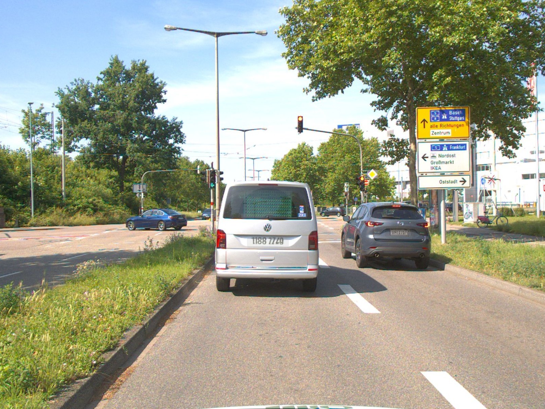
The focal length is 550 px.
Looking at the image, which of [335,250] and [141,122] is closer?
[335,250]

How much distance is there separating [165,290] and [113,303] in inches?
54.1

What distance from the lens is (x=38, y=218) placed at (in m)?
48.9

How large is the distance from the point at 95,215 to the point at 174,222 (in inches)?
815

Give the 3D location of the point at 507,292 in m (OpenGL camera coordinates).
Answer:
(4.34, -1.56, -10.11)

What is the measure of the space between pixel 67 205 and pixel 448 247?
141 feet

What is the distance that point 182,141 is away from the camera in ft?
262

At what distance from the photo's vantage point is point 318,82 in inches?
897

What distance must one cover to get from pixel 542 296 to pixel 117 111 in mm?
71081

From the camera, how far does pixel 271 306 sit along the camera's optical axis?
8500mm

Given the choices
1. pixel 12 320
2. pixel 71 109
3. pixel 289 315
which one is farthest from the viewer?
pixel 71 109

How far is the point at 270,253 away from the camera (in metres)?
9.18

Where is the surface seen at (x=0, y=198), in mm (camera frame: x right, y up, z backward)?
(-23503, 465, -47897)

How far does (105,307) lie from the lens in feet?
22.0

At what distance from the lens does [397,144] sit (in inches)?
972

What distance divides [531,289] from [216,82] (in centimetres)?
2169

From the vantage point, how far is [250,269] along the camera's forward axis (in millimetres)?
9188

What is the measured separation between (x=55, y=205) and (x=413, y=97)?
36360 millimetres

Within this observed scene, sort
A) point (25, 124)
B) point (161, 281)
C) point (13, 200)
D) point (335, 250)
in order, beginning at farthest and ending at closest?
1. point (25, 124)
2. point (13, 200)
3. point (335, 250)
4. point (161, 281)

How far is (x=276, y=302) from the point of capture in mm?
8887

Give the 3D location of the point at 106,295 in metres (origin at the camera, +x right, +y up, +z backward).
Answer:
(-2.08, -1.09, -6.94)

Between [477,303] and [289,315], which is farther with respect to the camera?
[477,303]

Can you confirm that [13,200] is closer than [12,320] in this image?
No
